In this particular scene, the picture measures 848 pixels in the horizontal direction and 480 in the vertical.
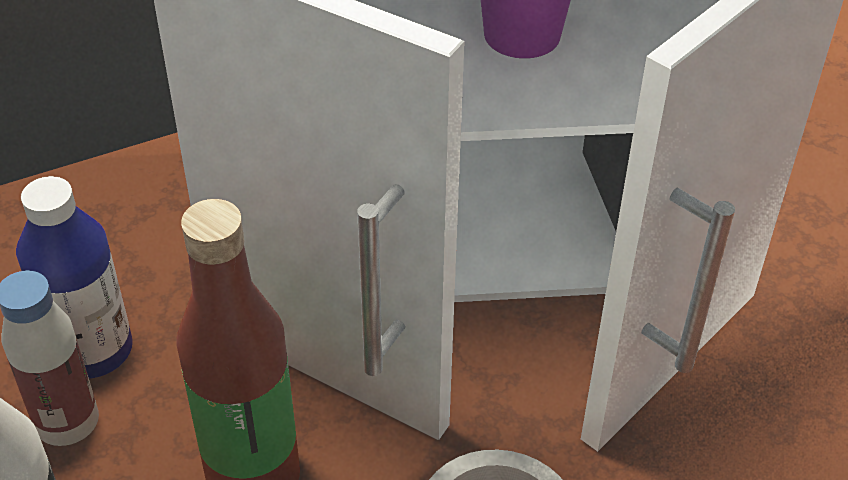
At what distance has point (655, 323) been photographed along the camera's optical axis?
76.4cm

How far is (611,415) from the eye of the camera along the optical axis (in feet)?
2.603

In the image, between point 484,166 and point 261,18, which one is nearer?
point 261,18

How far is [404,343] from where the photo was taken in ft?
2.508

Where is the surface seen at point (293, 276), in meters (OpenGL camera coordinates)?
(-0.081, -0.023, -0.782)

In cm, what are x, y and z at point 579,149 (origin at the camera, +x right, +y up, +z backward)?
(12.4, 7.2, -100.3)

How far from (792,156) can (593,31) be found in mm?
159

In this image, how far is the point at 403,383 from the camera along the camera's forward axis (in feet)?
2.606

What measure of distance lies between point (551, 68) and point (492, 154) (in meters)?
0.179

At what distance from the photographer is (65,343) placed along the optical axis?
75.7cm

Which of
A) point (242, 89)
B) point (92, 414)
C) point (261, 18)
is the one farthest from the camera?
point (92, 414)

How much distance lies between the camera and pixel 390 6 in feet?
2.863

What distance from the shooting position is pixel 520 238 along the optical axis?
935mm

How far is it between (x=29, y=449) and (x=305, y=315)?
214 mm

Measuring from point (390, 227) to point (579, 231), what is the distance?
10.97 inches

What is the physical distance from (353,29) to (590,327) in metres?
0.355

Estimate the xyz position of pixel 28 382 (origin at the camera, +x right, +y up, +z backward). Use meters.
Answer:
(-0.242, -0.087, -0.766)

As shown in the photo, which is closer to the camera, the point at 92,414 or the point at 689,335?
the point at 689,335

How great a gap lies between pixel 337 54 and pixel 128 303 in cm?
34.7

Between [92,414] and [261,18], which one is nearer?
[261,18]

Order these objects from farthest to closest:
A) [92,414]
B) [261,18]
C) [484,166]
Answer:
[484,166]
[92,414]
[261,18]

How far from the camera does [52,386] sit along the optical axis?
77.0 cm

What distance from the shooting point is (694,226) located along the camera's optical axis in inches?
28.54
